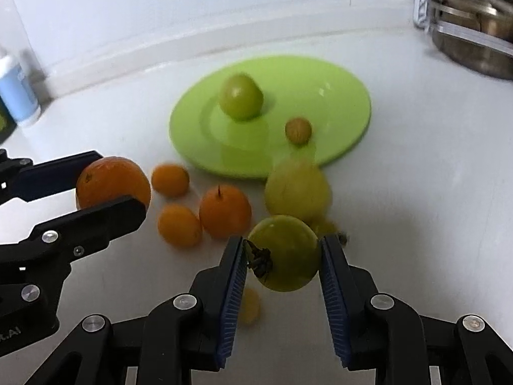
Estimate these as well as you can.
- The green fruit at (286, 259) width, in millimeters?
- 26 millimeters.
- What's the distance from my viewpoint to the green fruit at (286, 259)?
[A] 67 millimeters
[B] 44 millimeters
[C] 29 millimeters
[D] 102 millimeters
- D
